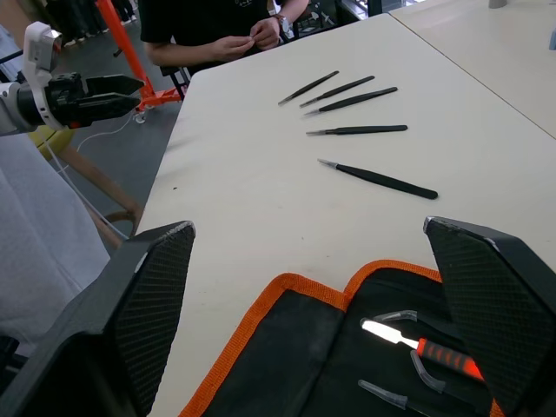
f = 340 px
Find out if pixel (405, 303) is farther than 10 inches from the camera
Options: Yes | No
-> No
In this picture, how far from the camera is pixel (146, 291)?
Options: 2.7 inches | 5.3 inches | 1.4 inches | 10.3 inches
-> 2.7 inches
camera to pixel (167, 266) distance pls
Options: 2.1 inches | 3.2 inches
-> 3.2 inches
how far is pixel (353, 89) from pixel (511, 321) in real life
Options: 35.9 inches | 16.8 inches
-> 16.8 inches
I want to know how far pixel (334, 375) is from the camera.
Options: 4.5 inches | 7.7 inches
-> 7.7 inches
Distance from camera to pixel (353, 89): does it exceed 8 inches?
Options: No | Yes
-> Yes
